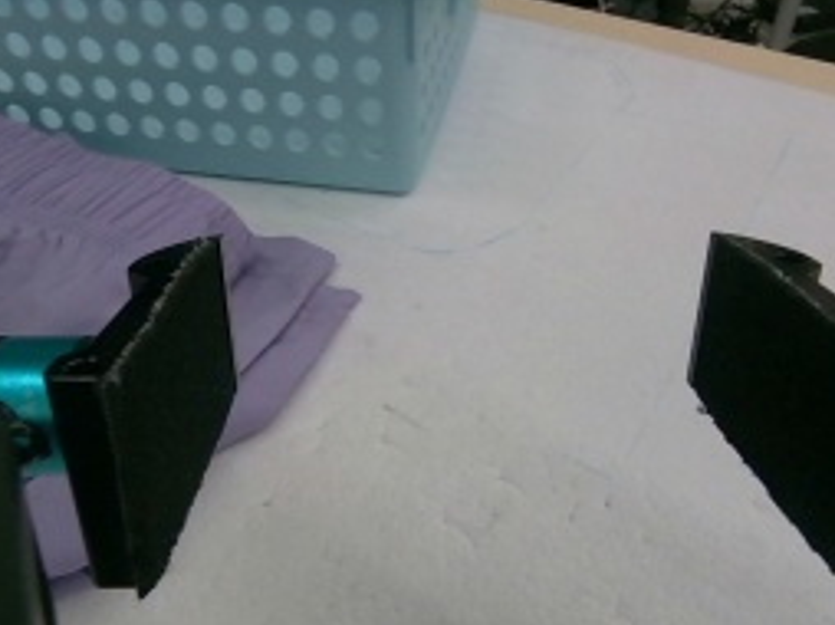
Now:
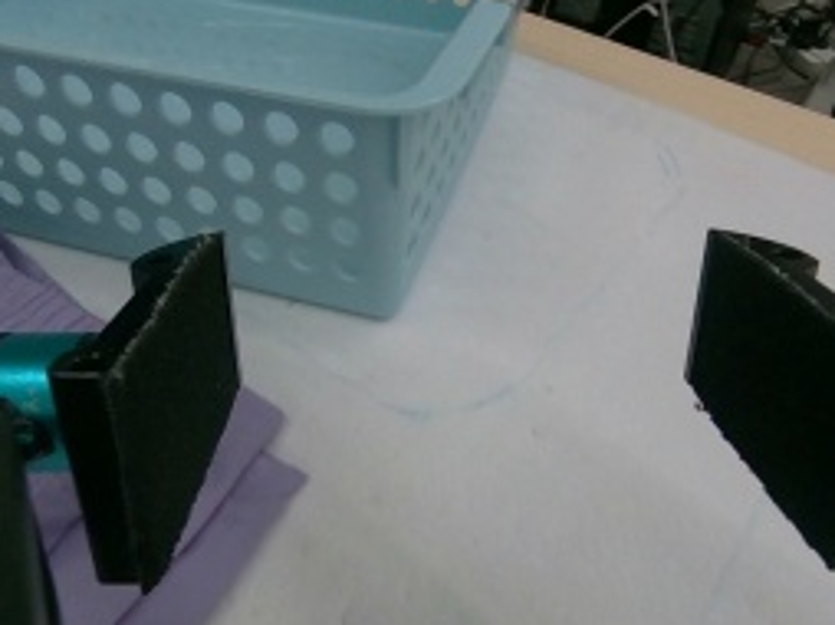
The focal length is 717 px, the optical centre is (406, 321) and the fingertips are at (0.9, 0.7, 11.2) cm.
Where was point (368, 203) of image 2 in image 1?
[390, 80]
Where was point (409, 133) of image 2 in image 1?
[421, 13]
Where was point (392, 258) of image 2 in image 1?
[409, 134]
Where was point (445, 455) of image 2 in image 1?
[467, 275]
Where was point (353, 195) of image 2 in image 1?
[378, 75]
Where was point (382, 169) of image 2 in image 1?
[401, 46]
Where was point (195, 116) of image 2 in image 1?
[251, 22]
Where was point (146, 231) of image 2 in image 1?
[202, 140]
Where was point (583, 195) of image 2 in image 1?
[552, 102]
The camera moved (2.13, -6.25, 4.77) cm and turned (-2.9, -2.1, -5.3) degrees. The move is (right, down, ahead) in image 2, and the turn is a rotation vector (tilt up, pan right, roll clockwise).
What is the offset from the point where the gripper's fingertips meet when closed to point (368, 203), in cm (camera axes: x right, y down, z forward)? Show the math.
Same point in image 1: (390, 80)
Lens distortion: small
With the camera's turn undone = (390, 80) rotated by (2.9, 2.1, 5.3) degrees = (441, 40)
Shift in y = 40 - 203 = -163 px
Pixels from centre = 40 - 321 = -281 px
Depth = (focal length * move down - pixels from centre * move ahead) / shift = (717 * (-6.25) - (-281) * 4.77) / (-163) = (-4481.25 - (-1340.37)) / (-163) = -3140.88 / (-163) = 19.3 cm
Right of the camera = (x - centre x) * depth / focal length = (368 - 406) * 19.3 / 717 = -1.0 cm
Down from the camera = (y - centre y) * depth / focal length = (203 - 321) * 19.3 / 717 = -3.2 cm
From the fingertips = (right, down, depth) - fingertips = (-1.0, -3.2, 19.3) - (0.9, 0.7, 11.2) = (-1.9, -3.9, 8.1) cm
Is that point where the fingertips would close? no
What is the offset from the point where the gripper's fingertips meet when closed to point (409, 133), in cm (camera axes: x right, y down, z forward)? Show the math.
Same point in image 1: (421, 13)
Lens distortion: small
With the camera's turn undone = (421, 13) rotated by (2.9, 2.1, 5.3) degrees = (479, -28)
Shift in y = -28 - 133 = -161 px
Pixels from centre = -28 - 321 = -349 px
Depth = (focal length * move down - pixels from centre * move ahead) / shift = (717 * (-6.25) - (-349) * 4.77) / (-161) = (-4481.25 - (-1664.73)) / (-161) = -2816.52 / (-161) = 17.5 cm
Right of the camera = (x - centre x) * depth / focal length = (409 - 406) * 17.5 / 717 = 0.1 cm
Down from the camera = (y - centre y) * depth / focal length = (133 - 321) * 17.5 / 717 = -4.6 cm
From the fingertips = (right, down, depth) - fingertips = (0.1, -4.6, 17.5) - (0.9, 0.7, 11.2) = (-0.8, -5.3, 6.3) cm
Is that point where the fingertips would close? no
